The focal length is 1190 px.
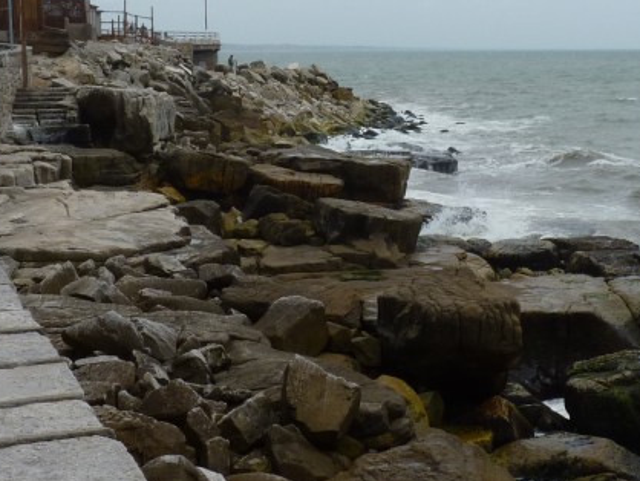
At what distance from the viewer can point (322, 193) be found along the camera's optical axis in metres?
15.6

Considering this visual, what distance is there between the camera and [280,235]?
1370 cm

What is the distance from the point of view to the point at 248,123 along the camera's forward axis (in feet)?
91.3

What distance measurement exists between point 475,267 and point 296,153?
16.1ft

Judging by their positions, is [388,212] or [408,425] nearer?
[408,425]

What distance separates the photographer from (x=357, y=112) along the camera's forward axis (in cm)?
4329

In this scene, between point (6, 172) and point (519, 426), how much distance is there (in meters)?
7.23

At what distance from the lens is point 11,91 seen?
2174cm

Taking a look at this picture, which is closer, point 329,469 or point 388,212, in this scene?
point 329,469

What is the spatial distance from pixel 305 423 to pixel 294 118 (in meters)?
28.1

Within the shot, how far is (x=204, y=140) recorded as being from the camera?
23.0 meters

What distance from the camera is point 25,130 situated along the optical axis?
1923 cm

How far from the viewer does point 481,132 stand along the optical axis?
42658mm

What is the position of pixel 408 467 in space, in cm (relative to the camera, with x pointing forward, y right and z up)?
(540, 40, -103)

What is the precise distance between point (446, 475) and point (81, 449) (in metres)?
2.42

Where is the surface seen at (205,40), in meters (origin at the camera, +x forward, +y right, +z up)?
(60.63, -5.70, 10.10)

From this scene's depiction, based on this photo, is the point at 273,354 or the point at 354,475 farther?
the point at 273,354

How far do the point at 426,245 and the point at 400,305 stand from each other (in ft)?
18.2

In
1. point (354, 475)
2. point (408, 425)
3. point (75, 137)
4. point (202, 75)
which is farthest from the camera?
point (202, 75)

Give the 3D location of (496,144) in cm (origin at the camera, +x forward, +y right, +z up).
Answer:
(3742, 563, 305)

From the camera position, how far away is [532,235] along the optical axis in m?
18.6

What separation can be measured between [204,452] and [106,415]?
1.95 feet

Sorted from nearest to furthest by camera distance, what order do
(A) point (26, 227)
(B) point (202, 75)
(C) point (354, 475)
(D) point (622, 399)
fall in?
(C) point (354, 475) → (D) point (622, 399) → (A) point (26, 227) → (B) point (202, 75)
